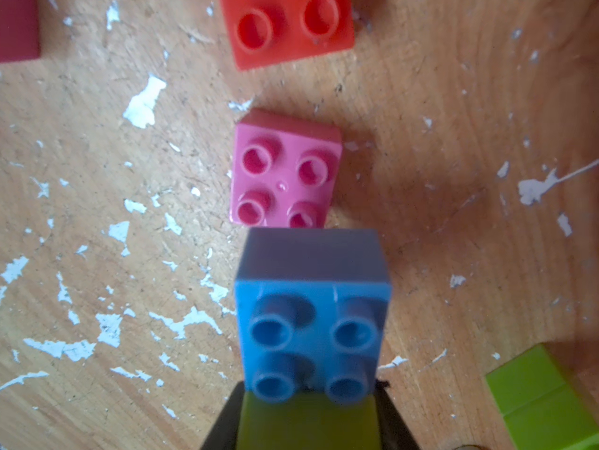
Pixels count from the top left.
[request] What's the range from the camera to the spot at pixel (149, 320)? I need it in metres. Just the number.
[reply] 0.158
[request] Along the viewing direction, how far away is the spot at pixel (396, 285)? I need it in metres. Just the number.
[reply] 0.135
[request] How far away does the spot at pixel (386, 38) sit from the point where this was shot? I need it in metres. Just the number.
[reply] 0.094
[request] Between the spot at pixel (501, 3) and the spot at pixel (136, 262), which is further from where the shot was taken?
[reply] spot at pixel (136, 262)
